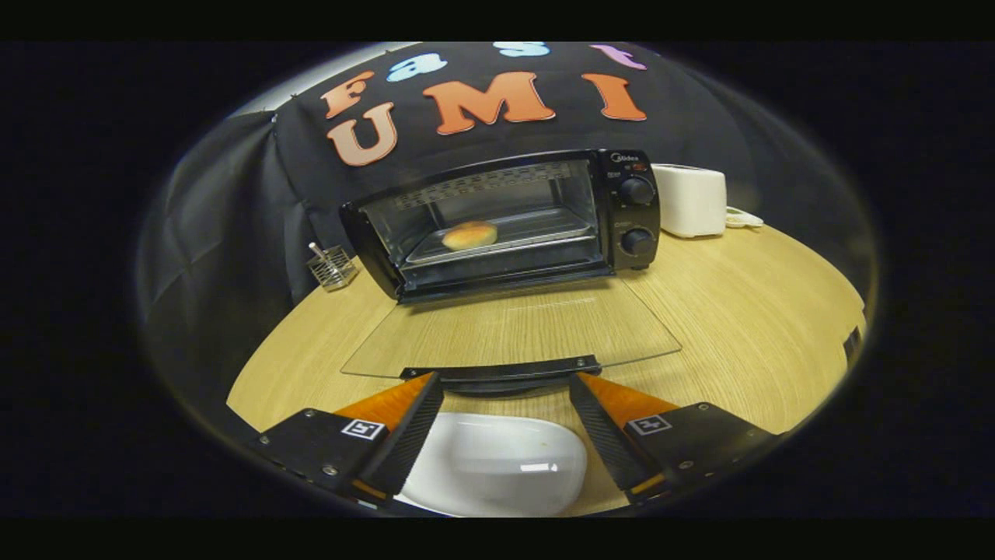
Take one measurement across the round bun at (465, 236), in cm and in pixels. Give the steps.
Physical size ≈ 7.9 cm
Opposite edges: (441, 241), (497, 230)
Apparent size = √((497 − 441)² + (241 − 230)²) = 57 px
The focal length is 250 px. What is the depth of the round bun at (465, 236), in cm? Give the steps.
Depth = focal length × physical size / apparent size = 250 × 7.9 / 57 = 34.6 cm
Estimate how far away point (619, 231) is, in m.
0.25
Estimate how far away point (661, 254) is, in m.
0.34
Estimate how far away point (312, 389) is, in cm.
24.3
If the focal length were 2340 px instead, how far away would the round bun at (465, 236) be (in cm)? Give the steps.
Depth = focal length × physical size / apparent size = 2340 × 7.9 / 57 = 324.3 cm
